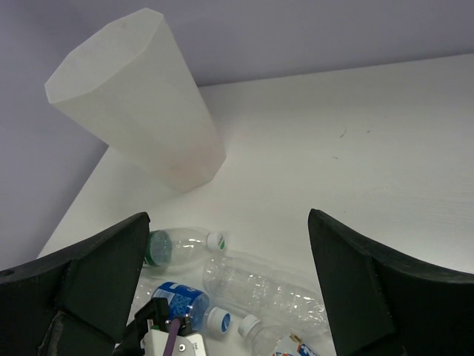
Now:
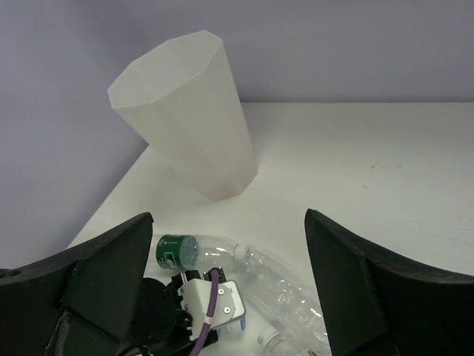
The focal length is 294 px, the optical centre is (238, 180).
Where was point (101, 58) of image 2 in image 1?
[41, 53]
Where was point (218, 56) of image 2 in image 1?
[160, 33]
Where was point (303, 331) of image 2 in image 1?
[286, 315]
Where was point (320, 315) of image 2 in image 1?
[300, 297]
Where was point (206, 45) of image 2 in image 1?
[149, 24]
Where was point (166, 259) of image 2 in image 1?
hidden
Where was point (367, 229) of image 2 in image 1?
[341, 200]
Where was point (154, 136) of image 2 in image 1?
[102, 129]
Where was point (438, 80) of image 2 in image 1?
[396, 39]
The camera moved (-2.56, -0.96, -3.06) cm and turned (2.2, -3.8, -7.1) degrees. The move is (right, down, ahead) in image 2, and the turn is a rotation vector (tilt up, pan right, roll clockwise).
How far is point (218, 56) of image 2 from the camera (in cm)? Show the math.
In image 1: (160, 33)
Lens distortion: small
With the camera's turn undone = (160, 33) rotated by (-2.2, 3.8, 7.1) degrees = (199, 42)
Disparity in x = 199 - 218 = -19 px
Pixels from centre = 199 - 238 = -39 px
Depth = (focal length × move right - pixels from centre × move ahead) / disparity = (294 × (-2.56) - (-39) × (-3.06)) / (-19) = (-752.64 - 119.34) / (-19) = -871.98 / (-19) = 45.9 cm
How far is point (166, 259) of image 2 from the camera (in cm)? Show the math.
In image 1: hidden, so can't triangulate
Depth ≈ 52.8 cm
